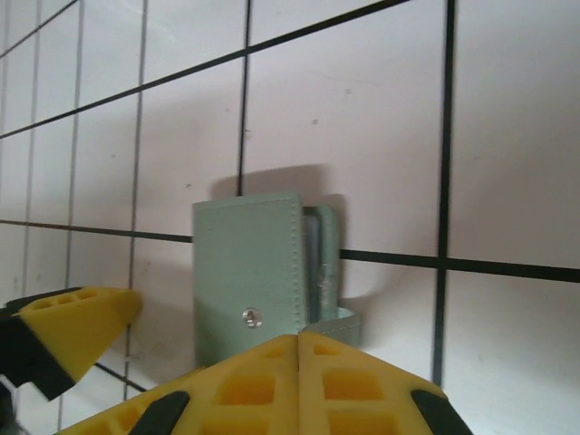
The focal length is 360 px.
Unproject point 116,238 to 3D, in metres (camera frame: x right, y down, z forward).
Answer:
(-0.125, 0.013, 0.256)

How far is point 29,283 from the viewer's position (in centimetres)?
35.4

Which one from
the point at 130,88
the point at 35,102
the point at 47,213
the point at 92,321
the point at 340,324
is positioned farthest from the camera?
the point at 35,102

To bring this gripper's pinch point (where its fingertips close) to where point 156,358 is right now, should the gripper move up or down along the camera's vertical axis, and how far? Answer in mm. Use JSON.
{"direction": "down", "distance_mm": 52}

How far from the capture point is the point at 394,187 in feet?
0.446

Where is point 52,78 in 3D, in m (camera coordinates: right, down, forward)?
(-0.227, -0.136, 0.338)

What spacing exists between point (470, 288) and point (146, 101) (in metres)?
0.223

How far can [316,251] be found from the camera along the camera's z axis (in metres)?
0.145

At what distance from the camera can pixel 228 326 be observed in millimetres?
160

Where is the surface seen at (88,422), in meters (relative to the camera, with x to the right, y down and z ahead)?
(-0.073, 0.073, 0.128)

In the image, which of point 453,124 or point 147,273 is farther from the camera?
point 147,273

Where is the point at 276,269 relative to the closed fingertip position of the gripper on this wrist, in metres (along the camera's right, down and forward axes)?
(-0.007, -0.015, 0.050)

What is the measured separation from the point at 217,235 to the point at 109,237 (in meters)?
0.141

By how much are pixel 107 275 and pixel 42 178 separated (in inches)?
6.18

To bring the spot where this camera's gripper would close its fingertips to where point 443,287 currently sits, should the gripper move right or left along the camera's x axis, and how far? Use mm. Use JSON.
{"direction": "right", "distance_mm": 52}

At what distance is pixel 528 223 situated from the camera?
110 millimetres

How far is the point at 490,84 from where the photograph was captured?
0.385ft

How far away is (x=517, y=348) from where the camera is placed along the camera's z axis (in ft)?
0.362

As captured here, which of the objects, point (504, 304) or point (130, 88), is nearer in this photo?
point (504, 304)

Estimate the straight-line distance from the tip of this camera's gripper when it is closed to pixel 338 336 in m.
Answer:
0.043

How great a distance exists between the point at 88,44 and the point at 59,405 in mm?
307

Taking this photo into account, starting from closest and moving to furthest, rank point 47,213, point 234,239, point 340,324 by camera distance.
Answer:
point 340,324 < point 234,239 < point 47,213

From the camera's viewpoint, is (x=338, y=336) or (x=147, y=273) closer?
(x=338, y=336)

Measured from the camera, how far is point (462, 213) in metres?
0.121

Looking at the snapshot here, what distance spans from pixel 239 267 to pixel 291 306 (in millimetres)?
30

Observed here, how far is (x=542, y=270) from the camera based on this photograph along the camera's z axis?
0.352 feet

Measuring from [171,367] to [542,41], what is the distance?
0.231 meters
